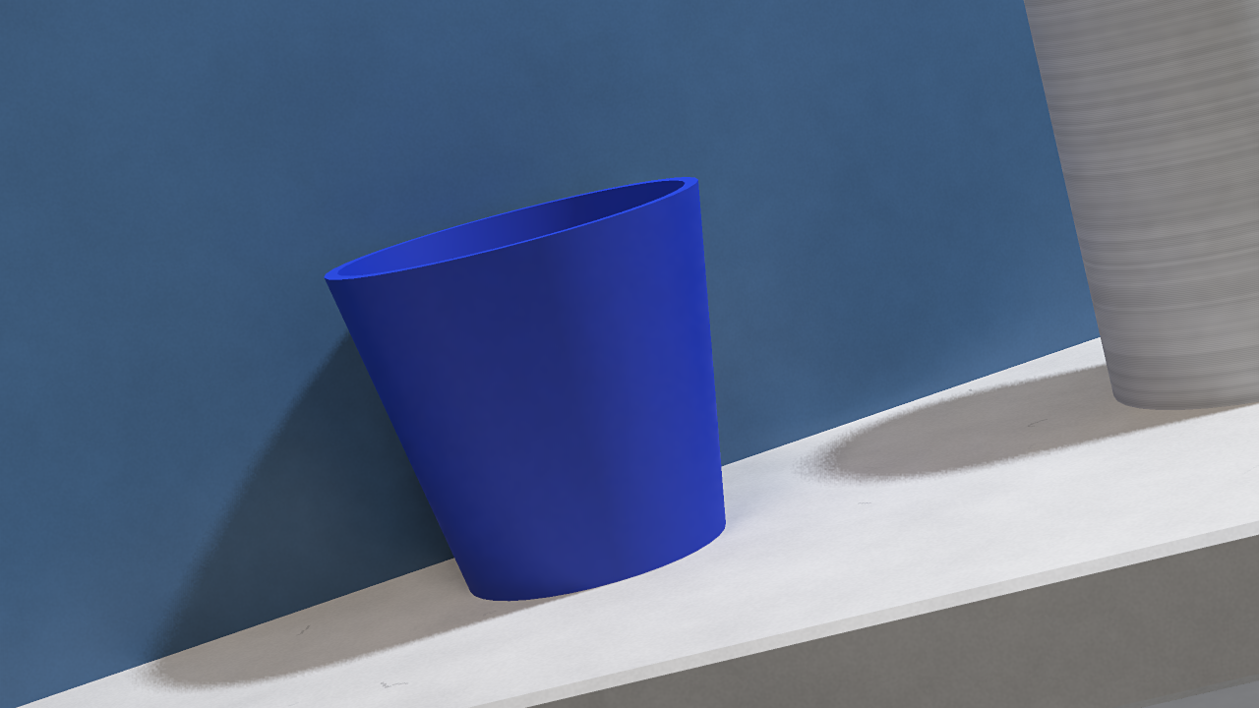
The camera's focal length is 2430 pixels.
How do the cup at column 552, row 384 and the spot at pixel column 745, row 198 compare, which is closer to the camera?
cup at column 552, row 384
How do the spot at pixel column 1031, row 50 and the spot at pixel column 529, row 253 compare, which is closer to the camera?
spot at pixel column 529, row 253
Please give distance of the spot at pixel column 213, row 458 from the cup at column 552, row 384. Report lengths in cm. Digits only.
10.0
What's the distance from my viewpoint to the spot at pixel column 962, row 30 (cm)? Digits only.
63.8
